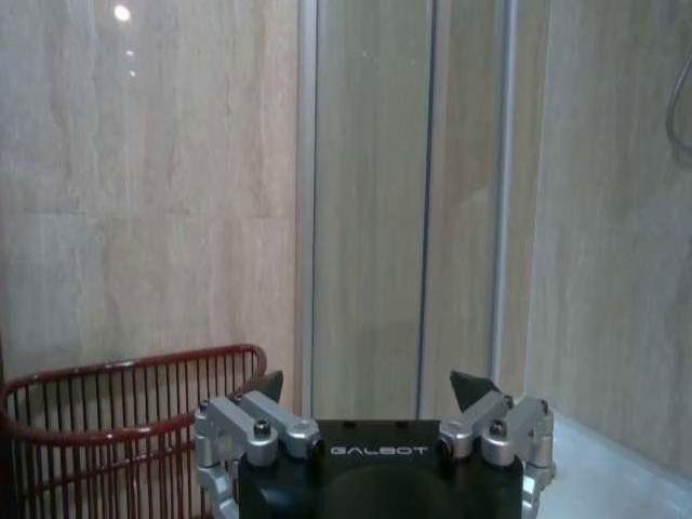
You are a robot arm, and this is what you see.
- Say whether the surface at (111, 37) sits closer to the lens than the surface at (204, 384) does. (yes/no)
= Yes
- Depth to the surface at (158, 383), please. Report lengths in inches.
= 27
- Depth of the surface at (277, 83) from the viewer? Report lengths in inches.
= 29
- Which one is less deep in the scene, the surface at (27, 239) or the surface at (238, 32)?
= surface at (27, 239)
